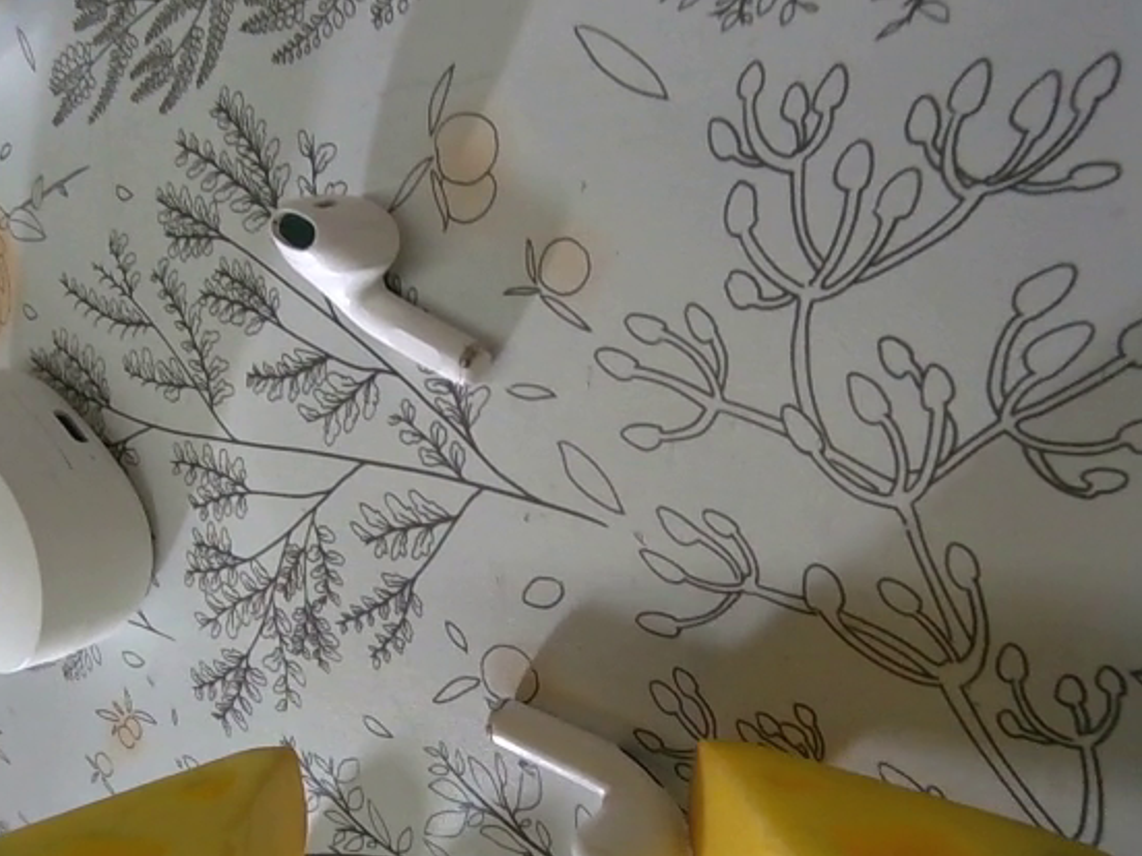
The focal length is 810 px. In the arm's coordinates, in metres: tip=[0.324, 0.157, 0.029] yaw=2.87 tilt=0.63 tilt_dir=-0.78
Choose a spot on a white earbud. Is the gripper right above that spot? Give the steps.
White earbud: pixel (603, 813)
Where the gripper would land: (562, 729)
Offset right in the picture ≈ 0.006 m
Offset up in the picture ≈ -0.008 m
Picture right, in the arm's axes = (cos(yaw), sin(yaw)) = (cos(2.87), sin(2.87)) = (-0.963, 0.268)
Picture up, in the arm's axes = (-sin(yaw), cos(yaw)) = (-0.268, -0.963)
Move = offset right × picture right + offset up × picture up = 0.006 × (-0.963, 0.268) + (-0.008) × (-0.268, -0.963) = (-0.004, 0.009) m
New position = tip + move = (0.324, 0.157) + (-0.004, 0.009) = (0.320, 0.166) m
Length of the move = √((-0.004)² + 0.009²) = 0.010 m
Lined up (within 0.02 m)? 0.010 < 0.02, so yes
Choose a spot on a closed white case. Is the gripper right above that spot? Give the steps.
Closed white case: pixel (7, 520)
Where the gripper would land: (562, 729)
Offset right in the picture ≈ -0.085 m
Offset up in the picture ≈ 0.025 m
Picture right, in the arm's axes = (cos(yaw), sin(yaw)) = (cos(2.87), sin(2.87)) = (-0.963, 0.268)
Picture up, in the arm's axes = (-sin(yaw), cos(yaw)) = (-0.268, -0.963)
Move = offset right × picture right + offset up × picture up = -0.085 × (-0.963, 0.268) + 0.025 × (-0.268, -0.963) = (0.075, -0.047) m
New position = tip + move = (0.324, 0.157) + (0.075, -0.047) = (0.399, 0.110) m
Length of the move = √(0.075² + (-0.047)²) = 0.089 m
Lined up (within 0.02 m)? 0.089 ≥ 0.02, so no
